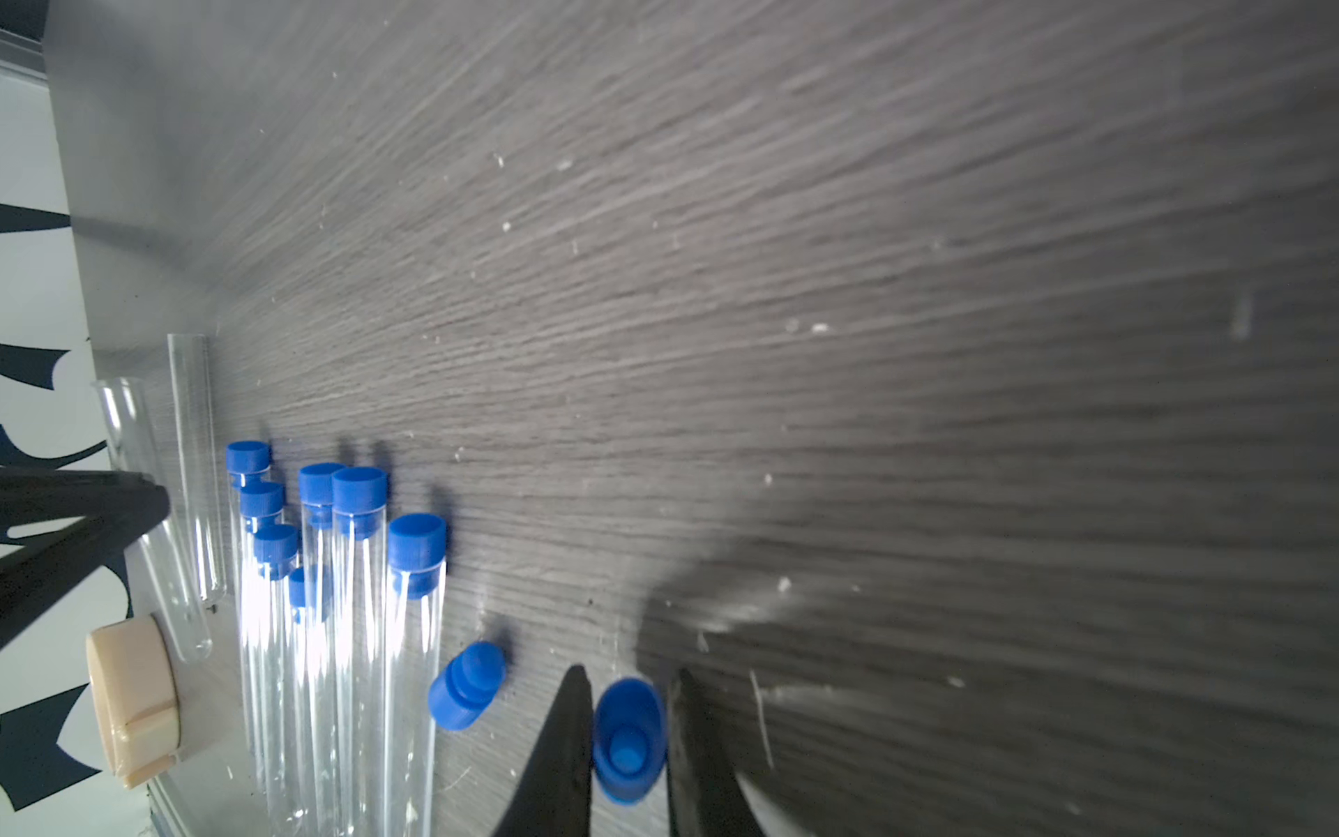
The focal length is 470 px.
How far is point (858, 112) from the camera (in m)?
0.07
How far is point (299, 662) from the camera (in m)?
0.21
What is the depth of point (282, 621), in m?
0.22
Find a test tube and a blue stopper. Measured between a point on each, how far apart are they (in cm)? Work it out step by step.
Test tube: pixel (415, 542), depth ≈ 13.0 cm
Blue stopper: pixel (467, 684), depth ≈ 12.4 cm
Gap in the image plane ≈ 3.8 cm
Depth gap = 13.0 − 12.4 = 0.6 cm
Total distance = √(gap in the image plane² + depth gap²) = √(3.8² + 0.6²) = 3.8 cm
